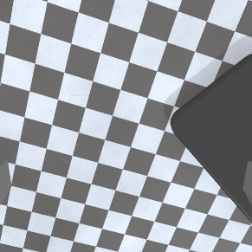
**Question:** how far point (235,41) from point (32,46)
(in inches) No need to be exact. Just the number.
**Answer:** 5

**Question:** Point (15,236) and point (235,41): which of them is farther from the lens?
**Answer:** point (15,236)

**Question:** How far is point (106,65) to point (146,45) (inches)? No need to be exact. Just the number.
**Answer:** 1

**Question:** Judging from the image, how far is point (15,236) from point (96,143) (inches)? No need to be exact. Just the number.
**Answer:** 4

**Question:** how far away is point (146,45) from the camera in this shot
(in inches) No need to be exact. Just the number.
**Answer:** 7

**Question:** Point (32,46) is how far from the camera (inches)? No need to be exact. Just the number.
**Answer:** 7

